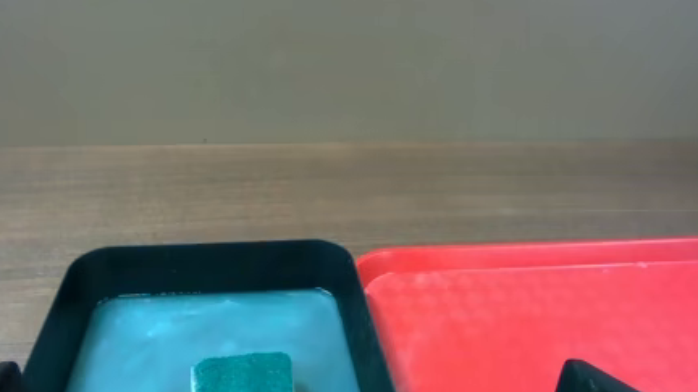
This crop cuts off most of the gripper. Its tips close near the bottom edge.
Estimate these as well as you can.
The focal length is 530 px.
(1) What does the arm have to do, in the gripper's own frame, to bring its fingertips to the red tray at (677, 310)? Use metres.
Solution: right by 0.28 m, down by 0.16 m, forward by 0.23 m
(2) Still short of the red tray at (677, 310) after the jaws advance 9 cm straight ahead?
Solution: yes
